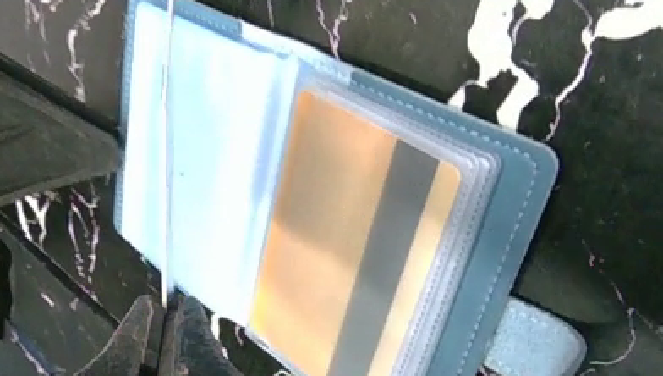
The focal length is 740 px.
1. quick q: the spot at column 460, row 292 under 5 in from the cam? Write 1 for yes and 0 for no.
0
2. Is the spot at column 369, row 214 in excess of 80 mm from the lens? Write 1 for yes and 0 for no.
1
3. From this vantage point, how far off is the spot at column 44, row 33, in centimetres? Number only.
29.9
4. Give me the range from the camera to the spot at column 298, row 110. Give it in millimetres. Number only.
209
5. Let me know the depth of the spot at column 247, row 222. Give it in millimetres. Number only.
231
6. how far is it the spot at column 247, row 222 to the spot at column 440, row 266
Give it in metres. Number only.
0.066
